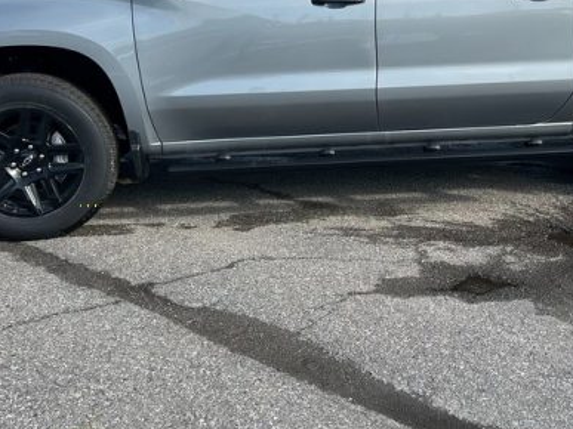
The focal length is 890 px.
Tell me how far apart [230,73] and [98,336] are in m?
1.67

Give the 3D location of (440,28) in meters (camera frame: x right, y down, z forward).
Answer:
(0.84, -1.01, 4.72)

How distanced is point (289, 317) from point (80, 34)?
1.95 meters

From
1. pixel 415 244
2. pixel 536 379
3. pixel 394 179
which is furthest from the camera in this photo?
pixel 394 179

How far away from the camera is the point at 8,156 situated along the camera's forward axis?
4.92 m

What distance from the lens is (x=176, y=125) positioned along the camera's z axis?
487cm

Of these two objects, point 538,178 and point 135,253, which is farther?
point 538,178

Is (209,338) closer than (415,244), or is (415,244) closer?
(209,338)

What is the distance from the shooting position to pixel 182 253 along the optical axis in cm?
476

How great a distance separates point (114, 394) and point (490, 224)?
103 inches

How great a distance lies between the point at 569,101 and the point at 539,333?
1848mm

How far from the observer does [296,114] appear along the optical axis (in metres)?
4.84

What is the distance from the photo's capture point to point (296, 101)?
15.7 ft

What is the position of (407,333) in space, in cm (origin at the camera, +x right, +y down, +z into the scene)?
(50, 49, 366)

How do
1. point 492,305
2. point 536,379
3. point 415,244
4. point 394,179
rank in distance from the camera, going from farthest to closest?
1. point 394,179
2. point 415,244
3. point 492,305
4. point 536,379

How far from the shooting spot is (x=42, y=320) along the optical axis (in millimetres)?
3937

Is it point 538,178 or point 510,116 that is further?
point 538,178

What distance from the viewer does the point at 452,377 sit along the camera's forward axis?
3.27m

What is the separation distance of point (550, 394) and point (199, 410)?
4.01 ft

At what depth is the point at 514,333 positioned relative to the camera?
11.9 feet

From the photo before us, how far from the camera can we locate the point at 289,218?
210 inches

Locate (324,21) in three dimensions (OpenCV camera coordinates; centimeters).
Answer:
(20, -104, 468)

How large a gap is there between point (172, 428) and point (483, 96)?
270 cm
